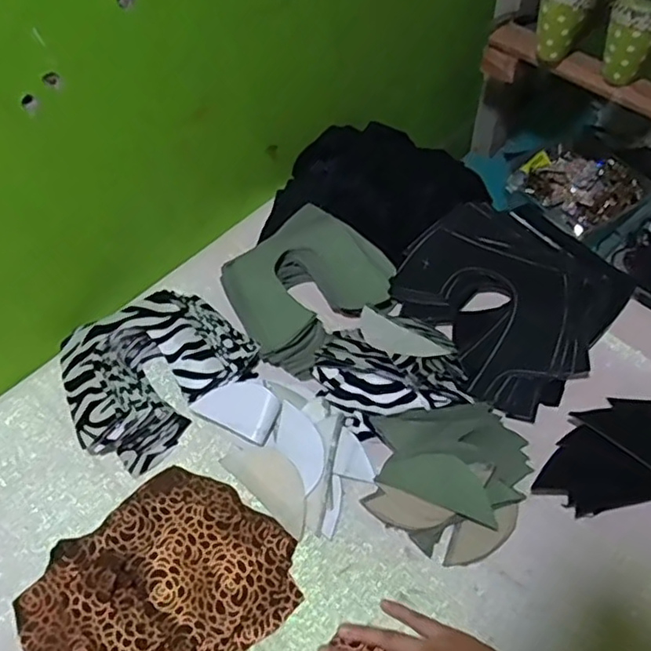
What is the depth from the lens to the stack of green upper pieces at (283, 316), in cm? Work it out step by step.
Opposite edges: (263, 359), (376, 246)
Physical size across the line of sight ≈ 17.3 cm
Size in pixels = √((376 − 263)² + (359 − 246)²) = 160 px
Focal length ≈ 620 px
Depth = focal length × physical size ÷ size in pixels = 620 × 17.3 ÷ 160 = 67.0 cm
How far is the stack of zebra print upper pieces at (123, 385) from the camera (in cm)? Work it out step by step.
Opposite edges: (79, 444), (223, 316)
Physical size across the line of sight ≈ 19.4 cm
Size in pixels = √((223 − 79)² + (444 − 316)²) = 193 px
Depth = focal length × physical size ÷ size in pixels = 620 × 19.4 ÷ 193 = 62.3 cm
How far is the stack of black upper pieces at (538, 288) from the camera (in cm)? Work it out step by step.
Opposite edges: (416, 240), (590, 368)
Physical size across the line of sight ≈ 23.0 cm
Size in pixels = √((590 − 416)² + (368 − 240)²) = 216 px
Depth = focal length × physical size ÷ size in pixels = 620 × 23.0 ÷ 216 = 66.0 cm
